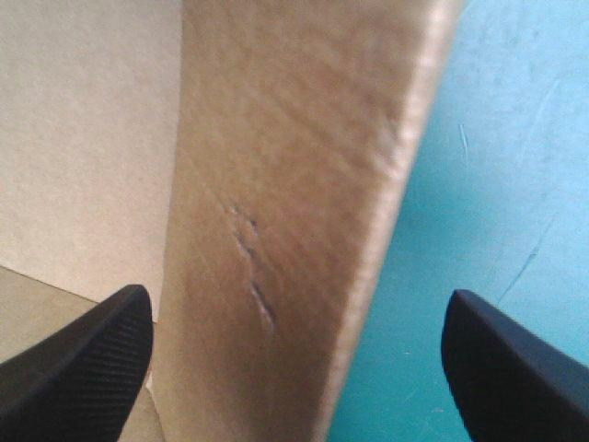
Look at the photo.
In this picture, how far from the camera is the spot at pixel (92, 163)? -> 22.0 cm
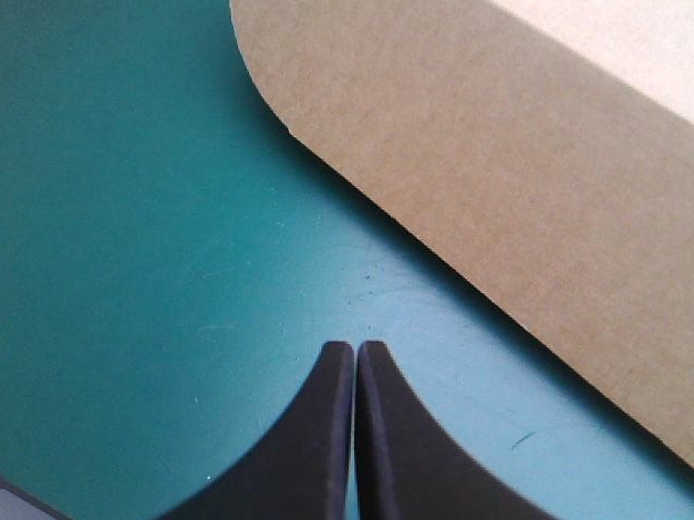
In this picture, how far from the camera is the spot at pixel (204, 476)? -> 22.9 cm
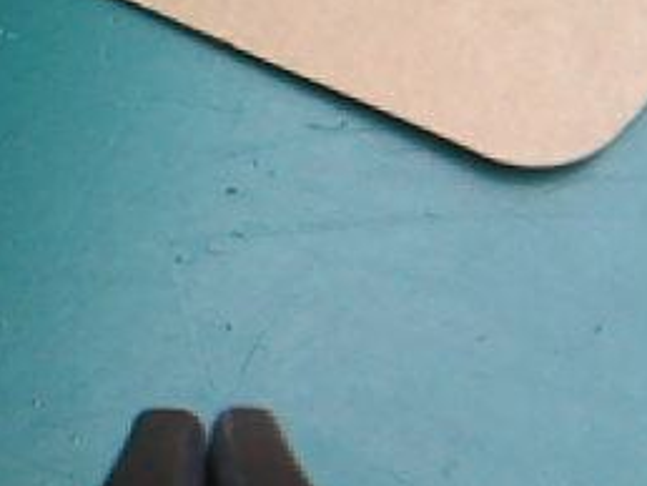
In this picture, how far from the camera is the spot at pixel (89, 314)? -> 21.6 cm
